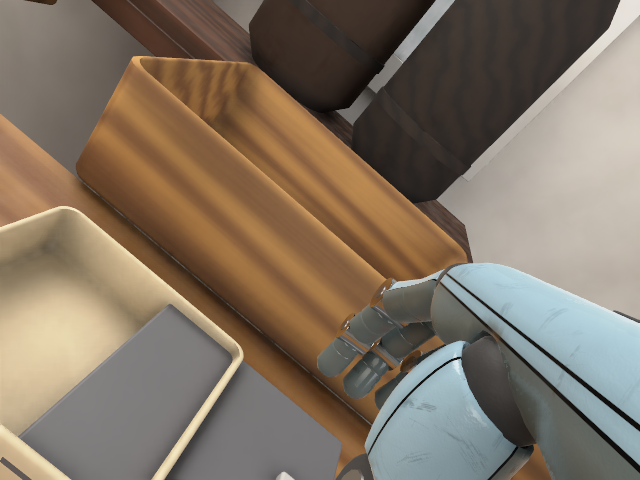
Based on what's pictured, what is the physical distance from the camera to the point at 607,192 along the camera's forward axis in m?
1.107

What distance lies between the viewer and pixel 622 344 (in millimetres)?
71

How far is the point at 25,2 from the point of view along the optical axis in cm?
128.2

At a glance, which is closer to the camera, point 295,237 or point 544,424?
point 544,424

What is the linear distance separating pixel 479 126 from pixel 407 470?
0.652 m

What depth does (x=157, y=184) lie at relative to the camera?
1.354 ft

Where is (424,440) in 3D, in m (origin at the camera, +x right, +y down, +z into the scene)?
(0.023, 0.044, 0.099)

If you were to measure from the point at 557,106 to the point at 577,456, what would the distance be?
1.186m

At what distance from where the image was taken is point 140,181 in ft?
1.364

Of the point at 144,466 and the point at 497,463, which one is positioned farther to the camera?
the point at 144,466

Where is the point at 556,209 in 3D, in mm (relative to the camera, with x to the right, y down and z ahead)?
(603, -78, 1147)

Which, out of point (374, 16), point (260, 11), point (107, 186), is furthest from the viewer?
point (260, 11)

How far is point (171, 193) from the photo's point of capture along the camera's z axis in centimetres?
41.3

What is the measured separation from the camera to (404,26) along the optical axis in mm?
757

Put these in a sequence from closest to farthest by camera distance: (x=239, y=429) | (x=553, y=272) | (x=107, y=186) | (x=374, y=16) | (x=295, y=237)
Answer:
(x=239, y=429), (x=295, y=237), (x=107, y=186), (x=374, y=16), (x=553, y=272)

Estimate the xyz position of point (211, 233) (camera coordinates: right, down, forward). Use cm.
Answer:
(-10.1, -0.6, 41.7)

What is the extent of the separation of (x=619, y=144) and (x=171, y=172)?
3.557 feet

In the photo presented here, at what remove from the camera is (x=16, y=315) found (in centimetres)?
25.1

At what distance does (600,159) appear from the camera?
1.086m

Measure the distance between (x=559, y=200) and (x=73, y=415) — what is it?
1.192 meters

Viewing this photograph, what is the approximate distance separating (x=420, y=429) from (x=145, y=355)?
0.196 m

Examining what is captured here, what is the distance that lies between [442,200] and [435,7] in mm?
465

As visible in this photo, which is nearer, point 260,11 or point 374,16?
point 374,16
